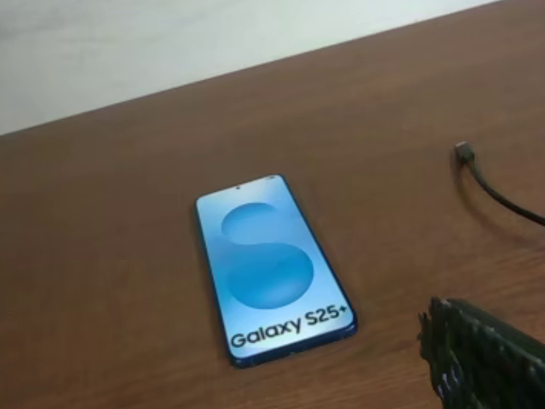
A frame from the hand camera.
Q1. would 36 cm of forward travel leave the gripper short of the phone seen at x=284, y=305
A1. no

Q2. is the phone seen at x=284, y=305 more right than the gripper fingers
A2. yes

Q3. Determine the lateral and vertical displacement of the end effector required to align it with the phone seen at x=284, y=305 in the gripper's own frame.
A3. 4.7 cm right; 14.5 cm down

